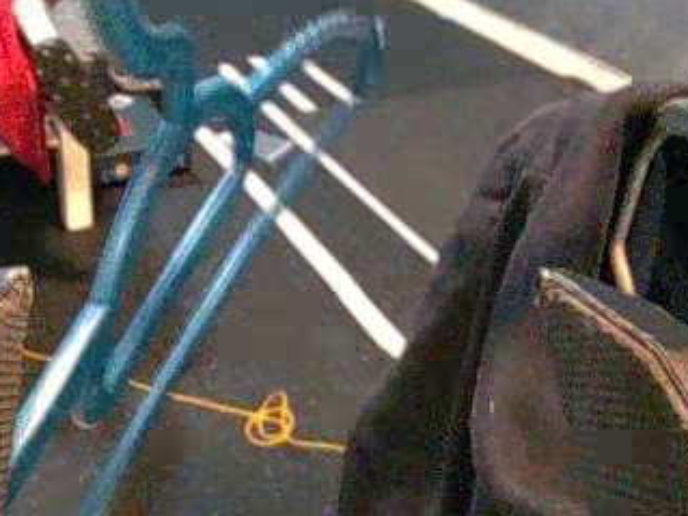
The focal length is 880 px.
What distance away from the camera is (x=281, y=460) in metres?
1.169

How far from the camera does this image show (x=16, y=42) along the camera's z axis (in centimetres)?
111.0

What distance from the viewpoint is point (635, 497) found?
3.69 inches

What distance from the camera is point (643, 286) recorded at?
275mm

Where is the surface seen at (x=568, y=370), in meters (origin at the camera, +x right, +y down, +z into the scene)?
(0.026, 0.013, 0.110)

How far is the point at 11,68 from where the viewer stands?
3.636 feet

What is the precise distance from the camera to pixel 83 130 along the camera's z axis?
44.09 inches

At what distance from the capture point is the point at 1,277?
0.332 ft

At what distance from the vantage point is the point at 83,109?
3.617 ft

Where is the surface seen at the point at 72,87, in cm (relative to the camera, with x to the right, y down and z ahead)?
(-34.9, -21.9, 107.8)

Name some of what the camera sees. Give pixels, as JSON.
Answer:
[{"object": "blue hanger", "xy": [173, 191]}]
